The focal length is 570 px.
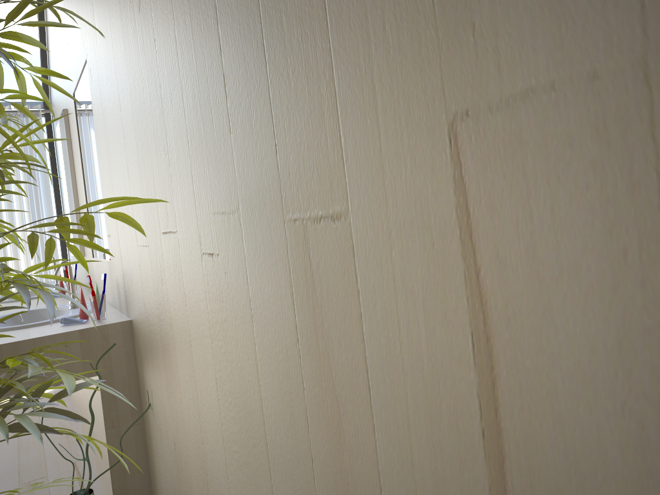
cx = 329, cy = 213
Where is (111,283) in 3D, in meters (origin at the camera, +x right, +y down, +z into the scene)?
(-0.94, 0.30, 2.46)

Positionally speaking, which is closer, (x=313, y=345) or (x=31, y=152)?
(x=313, y=345)

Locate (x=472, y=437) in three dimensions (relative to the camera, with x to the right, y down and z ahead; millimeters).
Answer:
(129, 203, 516)

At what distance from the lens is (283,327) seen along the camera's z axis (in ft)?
2.84

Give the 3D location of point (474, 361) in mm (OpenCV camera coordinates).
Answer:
(127, 131, 504)

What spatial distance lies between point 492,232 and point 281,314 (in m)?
0.47

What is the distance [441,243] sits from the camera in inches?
20.7

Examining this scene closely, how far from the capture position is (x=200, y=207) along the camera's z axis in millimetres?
1188

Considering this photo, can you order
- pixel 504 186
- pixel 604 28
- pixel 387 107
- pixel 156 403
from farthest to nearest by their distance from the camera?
pixel 156 403
pixel 387 107
pixel 504 186
pixel 604 28

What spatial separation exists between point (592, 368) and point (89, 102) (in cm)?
250

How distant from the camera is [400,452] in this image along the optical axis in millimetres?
622

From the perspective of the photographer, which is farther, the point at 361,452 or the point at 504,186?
the point at 361,452

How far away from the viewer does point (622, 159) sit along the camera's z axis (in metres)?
0.36

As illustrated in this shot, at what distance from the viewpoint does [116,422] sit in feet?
6.77

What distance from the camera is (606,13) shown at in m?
0.36

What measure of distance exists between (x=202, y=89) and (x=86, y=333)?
1.31 metres

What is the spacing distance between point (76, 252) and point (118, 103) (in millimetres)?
1018

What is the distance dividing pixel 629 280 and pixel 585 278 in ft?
0.10

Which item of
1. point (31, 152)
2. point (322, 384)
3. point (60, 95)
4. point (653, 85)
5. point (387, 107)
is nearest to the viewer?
point (653, 85)

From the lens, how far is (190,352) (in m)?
1.39

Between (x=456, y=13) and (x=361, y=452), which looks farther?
(x=361, y=452)

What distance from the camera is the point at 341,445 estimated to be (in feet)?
2.43

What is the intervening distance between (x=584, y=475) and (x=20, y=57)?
107 centimetres
